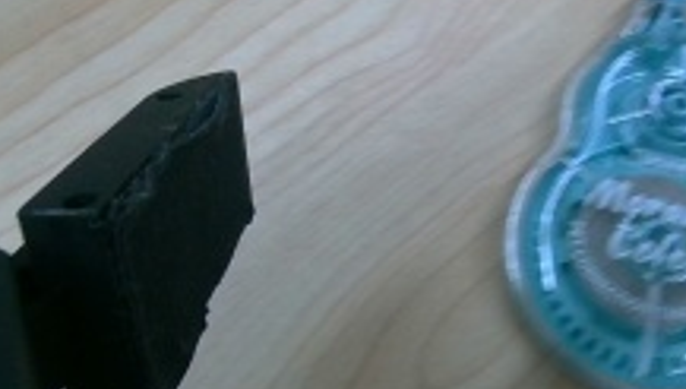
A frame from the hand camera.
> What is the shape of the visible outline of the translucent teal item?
It has a curved outline, with a broad rounded lower part that narrows towards the top.
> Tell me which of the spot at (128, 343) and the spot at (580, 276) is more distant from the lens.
The spot at (580, 276).
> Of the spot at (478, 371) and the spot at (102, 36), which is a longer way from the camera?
The spot at (102, 36).
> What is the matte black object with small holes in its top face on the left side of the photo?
It appears to be a finger or jaw of the gripper.
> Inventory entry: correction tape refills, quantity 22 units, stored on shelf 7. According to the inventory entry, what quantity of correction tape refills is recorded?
22 units
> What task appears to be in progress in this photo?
An item on a wooden surface appears to be being approached, possibly in order to be picked up.
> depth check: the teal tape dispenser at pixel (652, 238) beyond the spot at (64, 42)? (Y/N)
N.
